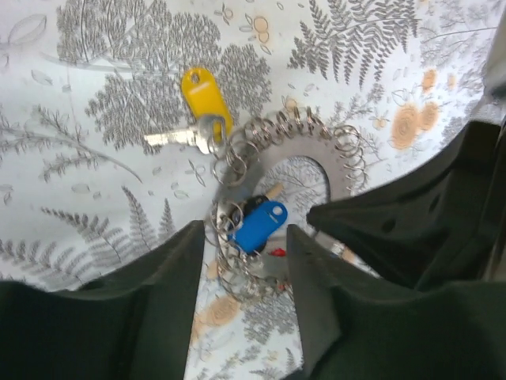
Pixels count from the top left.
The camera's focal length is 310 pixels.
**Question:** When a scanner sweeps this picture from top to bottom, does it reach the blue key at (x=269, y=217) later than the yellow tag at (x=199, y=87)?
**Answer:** Yes

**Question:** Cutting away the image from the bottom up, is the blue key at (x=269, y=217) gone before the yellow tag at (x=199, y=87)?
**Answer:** Yes

